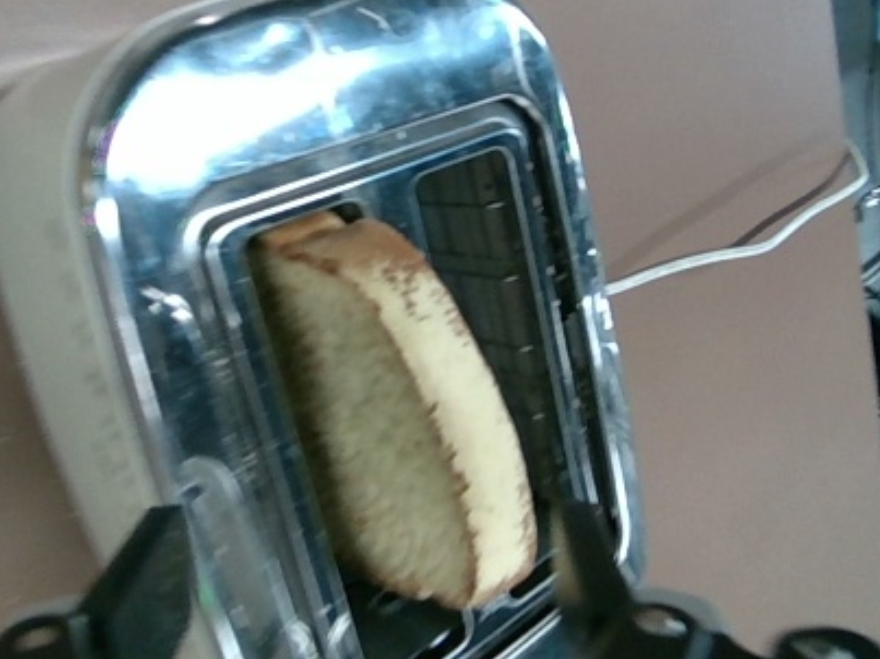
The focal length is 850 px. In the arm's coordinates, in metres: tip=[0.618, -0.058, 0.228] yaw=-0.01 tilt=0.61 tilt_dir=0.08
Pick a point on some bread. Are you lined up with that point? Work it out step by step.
Bread: at (391, 422)
Where the gripper would land, going straight down: (261, 463)
Error right in the image ≈ 0.022 m
Error up in the image ≈ 0.012 m
Image right, in the arm's axes = (cos(yaw), sin(yaw)) = (cos(-0.01), sin(-0.01)) = (1.000, -0.010)
Image up, in the arm's axes = (-sin(yaw), cos(yaw)) = (0.010, 1.000)
Move = error right × image right + error up × image up = 0.022 × (1.000, -0.010) + 0.012 × (0.010, 1.000) = (0.022, 0.012) m
New position = tip + move = (0.618, -0.058) + (0.022, 0.012) = (0.640, -0.046) m
Distance to move = √(0.022² + 0.012²) = 0.025 m
Lined up (within 0.02 m)? 0.025 ≥ 0.02, so no
